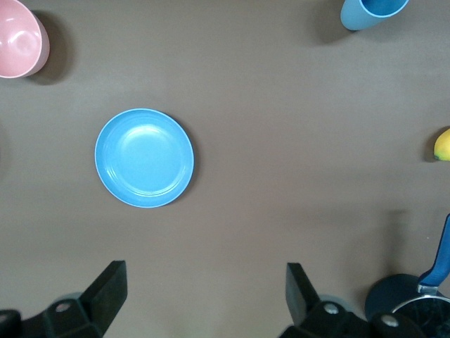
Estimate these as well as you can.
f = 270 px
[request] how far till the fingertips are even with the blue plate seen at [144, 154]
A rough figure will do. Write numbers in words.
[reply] Four hundred two millimetres.
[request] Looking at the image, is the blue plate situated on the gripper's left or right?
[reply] Left.
